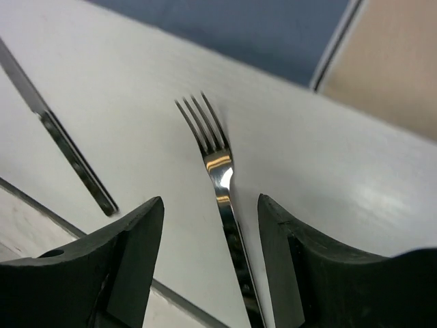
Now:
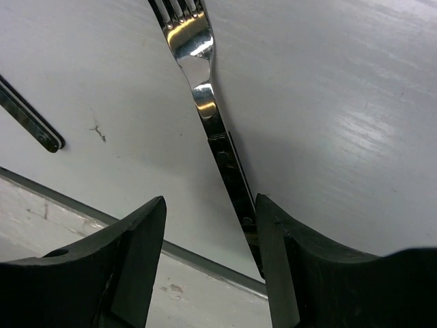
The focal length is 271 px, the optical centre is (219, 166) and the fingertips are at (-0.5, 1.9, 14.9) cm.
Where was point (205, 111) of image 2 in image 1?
[222, 202]
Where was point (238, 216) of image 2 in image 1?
[239, 283]
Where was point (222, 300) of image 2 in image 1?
out of view
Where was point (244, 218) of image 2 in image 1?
[244, 285]
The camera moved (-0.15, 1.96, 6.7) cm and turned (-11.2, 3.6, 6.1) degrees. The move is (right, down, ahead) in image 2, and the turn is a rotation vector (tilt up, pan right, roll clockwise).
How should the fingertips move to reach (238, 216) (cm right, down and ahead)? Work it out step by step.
Match in image 1: (239, 283)
Lens distortion: small
Corrected for the turn = (239, 283) rotated by (11.2, -3.6, -6.1) degrees = (230, 222)
Parallax in x = 230 - 238 = -8 px, too small to triangulate
Depth ≈ 16.8 cm
Right of the camera = (x - centre x) * depth / focal length = (238 - 219) * 16.8 / 271 = 1.2 cm
Down from the camera = (y - centre y) * depth / focal length = (216 - 166) * 16.8 / 271 = 3.1 cm
Offset = (right, down, depth) - fingertips = (1.2, 3.1, 16.8) - (-0.5, 1.9, 14.9) = (1.7, 1.2, 1.9) cm
Would the fingertips close on that exact spot? no
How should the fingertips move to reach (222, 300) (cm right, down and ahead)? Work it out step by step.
Match in image 1: out of view, so can't triangulate
Depth ≈ 21.6 cm
Right of the camera = (x - centre x) * depth / focal length = (222 - 219) * 21.6 / 271 = 0.2 cm
Down from the camera = (y - centre y) * depth / focal length = (300 - 166) * 21.6 / 271 = 10.7 cm
Offset = (right, down, depth) - fingertips = (0.2, 10.7, 21.6) - (-0.5, 1.9, 14.9) = (0.7, 8.8, 6.7) cm
Would the fingertips close on that exact spot? no
